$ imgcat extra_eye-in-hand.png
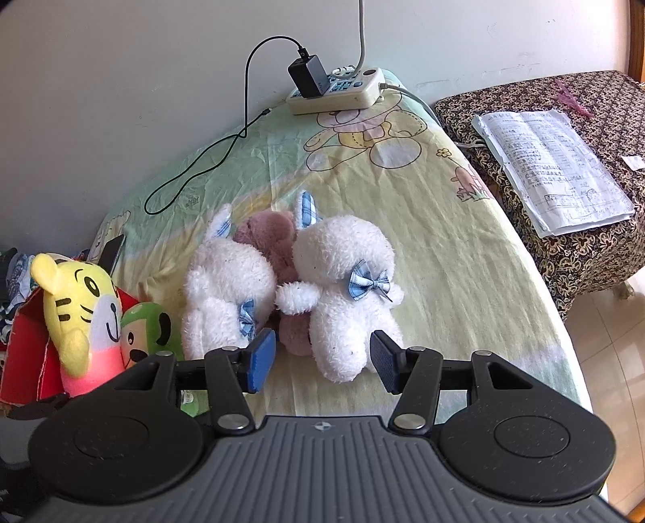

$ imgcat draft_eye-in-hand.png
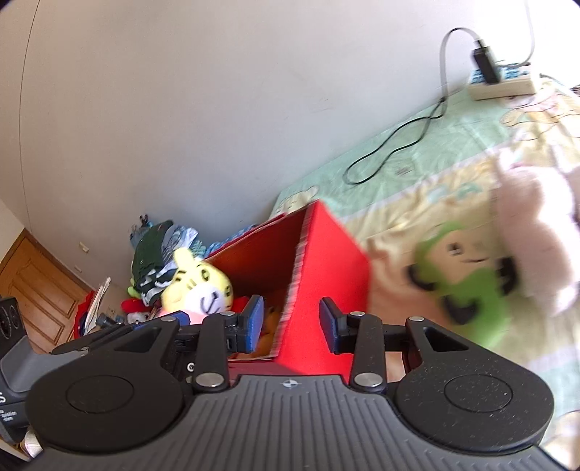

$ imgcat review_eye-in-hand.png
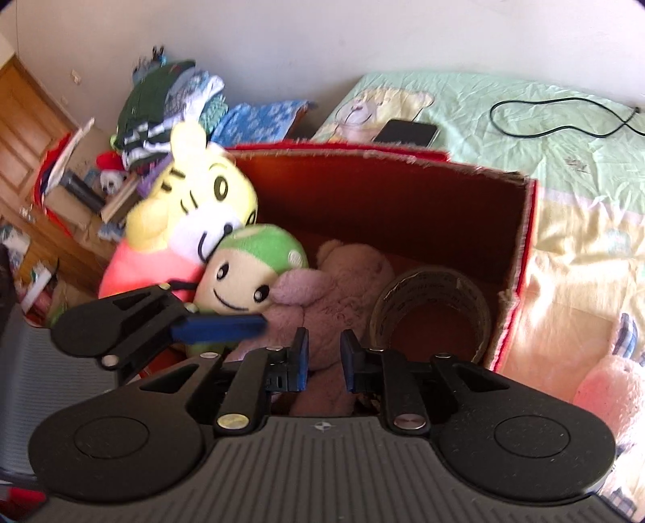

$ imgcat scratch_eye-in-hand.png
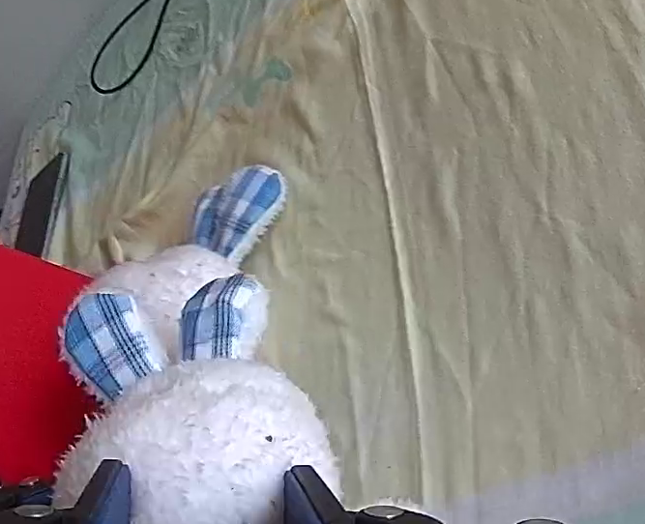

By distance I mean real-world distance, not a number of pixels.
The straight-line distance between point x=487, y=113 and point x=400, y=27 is 3.2 inches.
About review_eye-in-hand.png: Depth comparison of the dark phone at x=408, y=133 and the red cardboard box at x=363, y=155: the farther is the dark phone.
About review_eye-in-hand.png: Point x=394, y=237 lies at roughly 9.4 inches from the camera.
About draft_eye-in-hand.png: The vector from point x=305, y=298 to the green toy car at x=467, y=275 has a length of 5.7 inches.
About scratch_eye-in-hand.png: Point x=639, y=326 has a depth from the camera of 7.4 inches.
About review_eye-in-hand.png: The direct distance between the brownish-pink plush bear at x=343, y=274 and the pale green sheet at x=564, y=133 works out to 13.6 inches.
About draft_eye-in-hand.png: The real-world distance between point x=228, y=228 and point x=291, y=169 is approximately 14.3 inches.
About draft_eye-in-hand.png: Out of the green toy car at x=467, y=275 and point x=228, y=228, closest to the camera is the green toy car at x=467, y=275.
